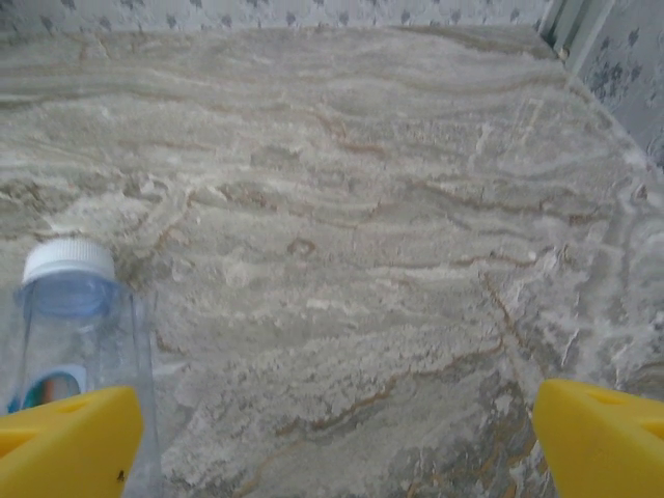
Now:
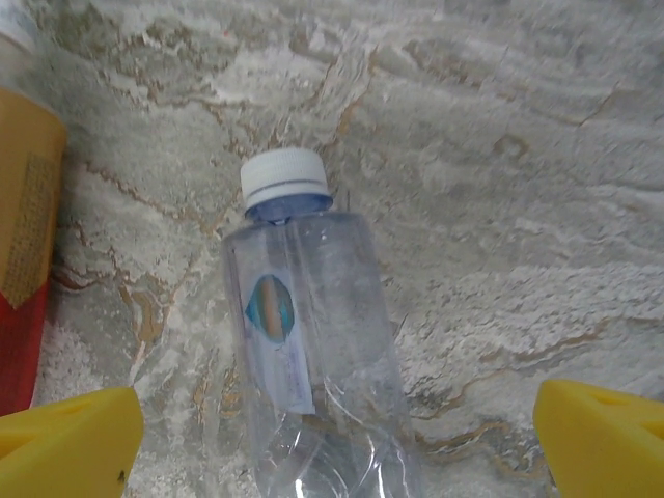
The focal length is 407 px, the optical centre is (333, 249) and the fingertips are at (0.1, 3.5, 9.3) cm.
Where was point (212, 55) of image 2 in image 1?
[54, 201]
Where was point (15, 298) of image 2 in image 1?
out of view
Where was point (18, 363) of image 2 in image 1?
out of view
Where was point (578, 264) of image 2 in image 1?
[364, 331]
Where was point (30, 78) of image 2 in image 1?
out of view
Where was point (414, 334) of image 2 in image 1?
[207, 416]
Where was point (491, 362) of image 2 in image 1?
[287, 435]
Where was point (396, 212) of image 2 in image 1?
[200, 305]
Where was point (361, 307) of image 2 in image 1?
[157, 395]
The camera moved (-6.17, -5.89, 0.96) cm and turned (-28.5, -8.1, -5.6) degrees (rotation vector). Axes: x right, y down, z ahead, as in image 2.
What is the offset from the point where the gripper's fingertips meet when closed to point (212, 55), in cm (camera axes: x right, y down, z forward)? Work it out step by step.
In image 1: (54, 201)
Lens distortion: small
With the camera's turn undone = (54, 201) rotated by (28.5, 8.1, 5.6) degrees = (99, -53)
Disparity in x = 99 - 212 = -113 px
Pixels from centre = 99 - 333 = -234 px
Depth = (focal length * move right - pixels from centre * move ahead) / disparity = (407 * (-6.17) - (-234) * 0.96) / (-113) = (-2511.19 - (-224.64)) / (-113) = -2286.55 / (-113) = 20.2 cm
Right of the camera = (x - centre x) * depth / focal length = (212 - 333) * 20.2 / 407 = -6.0 cm
Down from the camera = (y - centre y) * depth / focal length = (55 - 249) * 20.2 / 407 = -9.6 cm
Offset = (right, down, depth) - fingertips = (-6.0, -9.6, 20.2) - (0.1, 3.5, 9.3) = (-6.1, -13.1, 10.9) cm
Would the fingertips close on that exact spot? no
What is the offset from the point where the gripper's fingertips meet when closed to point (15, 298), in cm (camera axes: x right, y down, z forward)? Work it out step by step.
In image 1: out of view, so can't triangulate
Estimated depth: about 15.3 cm
Right of the camera: about -12.2 cm
Down from the camera: about 1.9 cm
Offset = (right, down, depth) - fingertips = (-12.2, 1.9, 15.3) - (0.1, 3.5, 9.3) = (-12.3, -1.6, 6.0) cm
Would the fingertips close on that exact spot? no
